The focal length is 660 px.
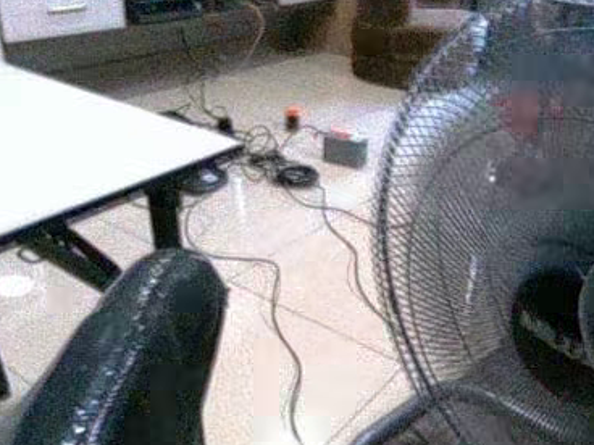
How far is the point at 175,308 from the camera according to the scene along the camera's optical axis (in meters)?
0.09

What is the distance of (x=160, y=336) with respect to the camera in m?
0.08

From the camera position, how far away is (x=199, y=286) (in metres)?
0.09

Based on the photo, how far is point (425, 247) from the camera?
480 mm

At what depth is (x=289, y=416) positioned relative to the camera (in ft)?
4.04

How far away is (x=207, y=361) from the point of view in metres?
0.09

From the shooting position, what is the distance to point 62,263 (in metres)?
0.72

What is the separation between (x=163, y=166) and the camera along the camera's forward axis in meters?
0.65

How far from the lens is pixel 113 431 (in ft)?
0.21

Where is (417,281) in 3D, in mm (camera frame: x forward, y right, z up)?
(504, 94, -46)
